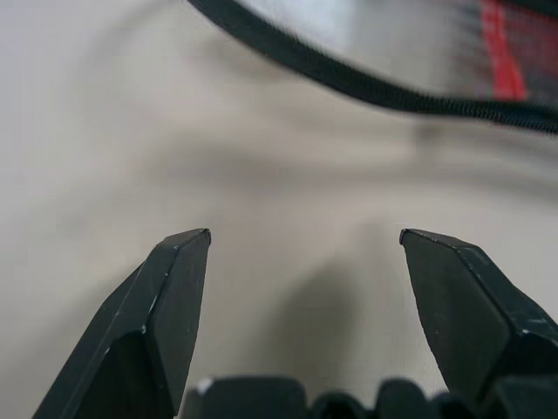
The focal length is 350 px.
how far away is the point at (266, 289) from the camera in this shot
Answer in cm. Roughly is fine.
12 centimeters.
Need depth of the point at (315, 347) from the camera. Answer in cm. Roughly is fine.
11 centimeters.
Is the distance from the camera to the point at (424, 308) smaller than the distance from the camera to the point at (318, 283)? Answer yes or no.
Yes.
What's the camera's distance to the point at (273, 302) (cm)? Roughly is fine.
12 centimeters.
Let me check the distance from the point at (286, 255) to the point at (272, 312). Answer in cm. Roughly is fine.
2 centimeters.
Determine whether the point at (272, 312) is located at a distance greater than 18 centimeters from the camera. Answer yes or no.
No.
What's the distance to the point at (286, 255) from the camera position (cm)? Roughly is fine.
12 centimeters.
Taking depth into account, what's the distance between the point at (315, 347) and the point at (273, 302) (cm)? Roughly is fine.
2 centimeters.
